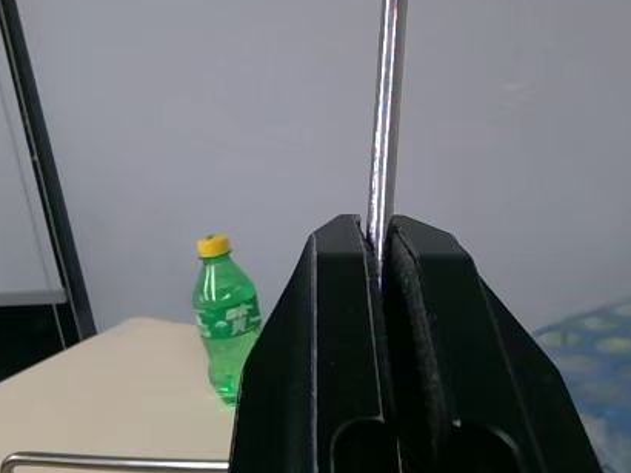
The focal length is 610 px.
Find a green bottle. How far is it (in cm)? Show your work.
Location: (225, 302)
Edge pixels: (199, 325), (259, 311)
Size in the image = √((259 - 199)² + (325 - 311)²) = 62 px
True size ≈ 6.0 cm
Distance = focal length × true size / size in the image = 610 × 6.0 / 62 = 59.0 cm
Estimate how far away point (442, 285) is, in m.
0.071
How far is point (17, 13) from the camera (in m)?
0.943
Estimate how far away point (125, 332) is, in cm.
90.9
